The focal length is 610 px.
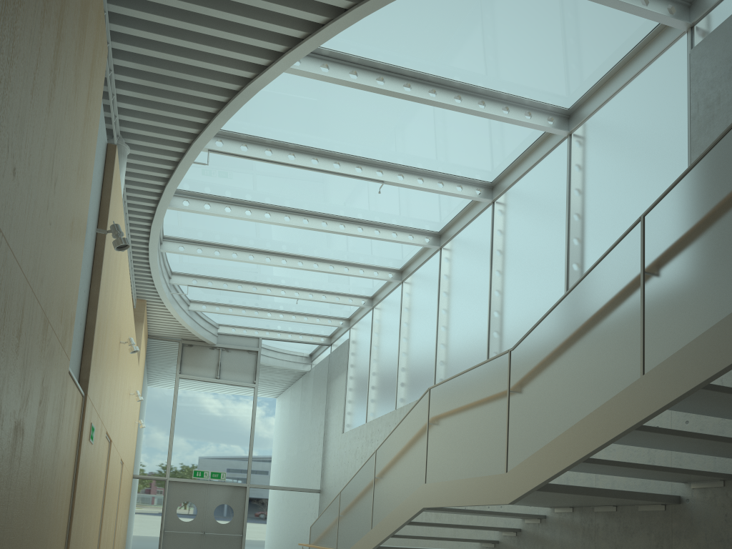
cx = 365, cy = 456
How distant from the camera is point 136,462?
14801mm

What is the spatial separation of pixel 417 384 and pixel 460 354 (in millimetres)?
1595

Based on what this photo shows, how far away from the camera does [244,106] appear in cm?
695

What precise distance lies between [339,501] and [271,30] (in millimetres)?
5801

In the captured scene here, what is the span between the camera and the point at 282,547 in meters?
15.8

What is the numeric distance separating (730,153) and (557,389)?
5.47 ft

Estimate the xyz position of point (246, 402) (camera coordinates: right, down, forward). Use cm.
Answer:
(-310, -141, 1584)

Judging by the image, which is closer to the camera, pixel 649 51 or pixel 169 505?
pixel 649 51

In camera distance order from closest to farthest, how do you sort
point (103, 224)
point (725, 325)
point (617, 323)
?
point (725, 325) → point (617, 323) → point (103, 224)

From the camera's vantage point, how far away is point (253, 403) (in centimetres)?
1587

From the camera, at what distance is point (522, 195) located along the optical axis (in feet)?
26.2

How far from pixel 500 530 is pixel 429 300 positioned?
16.4 feet

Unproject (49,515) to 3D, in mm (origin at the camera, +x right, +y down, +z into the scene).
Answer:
(-1828, 344, 3510)

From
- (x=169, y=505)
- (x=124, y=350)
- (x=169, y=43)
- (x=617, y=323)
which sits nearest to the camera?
(x=617, y=323)

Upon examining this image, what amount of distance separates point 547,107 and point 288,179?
355 cm

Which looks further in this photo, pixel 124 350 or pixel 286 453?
pixel 286 453

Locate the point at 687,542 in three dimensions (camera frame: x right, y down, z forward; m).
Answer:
(2.63, 0.70, 4.96)

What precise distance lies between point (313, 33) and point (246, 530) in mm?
11994

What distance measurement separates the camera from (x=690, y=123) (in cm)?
535

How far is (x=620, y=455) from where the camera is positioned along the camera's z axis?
577 centimetres

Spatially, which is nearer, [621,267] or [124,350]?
[621,267]

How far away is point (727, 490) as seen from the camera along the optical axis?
15.3ft

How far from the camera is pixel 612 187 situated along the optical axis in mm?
6313
